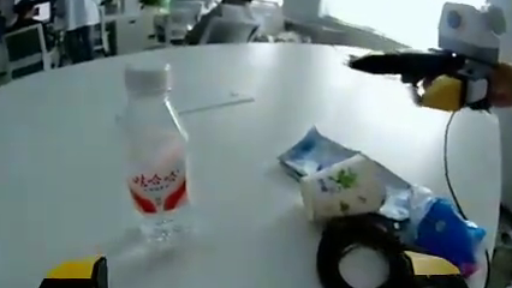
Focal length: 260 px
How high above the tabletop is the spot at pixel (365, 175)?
2.8 inches
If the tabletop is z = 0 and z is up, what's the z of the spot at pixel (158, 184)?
3.8 inches
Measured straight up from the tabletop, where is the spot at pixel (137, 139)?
5.2 inches
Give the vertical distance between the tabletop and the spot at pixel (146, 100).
6.2 inches
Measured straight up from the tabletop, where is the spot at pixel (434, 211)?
2.6 inches
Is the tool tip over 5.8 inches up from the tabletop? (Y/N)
N
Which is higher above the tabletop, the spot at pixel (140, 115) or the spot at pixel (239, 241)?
The spot at pixel (140, 115)
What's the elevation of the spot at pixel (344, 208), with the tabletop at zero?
1.5 inches
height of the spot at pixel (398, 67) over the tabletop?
7.2 inches
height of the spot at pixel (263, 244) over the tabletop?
0.0 inches
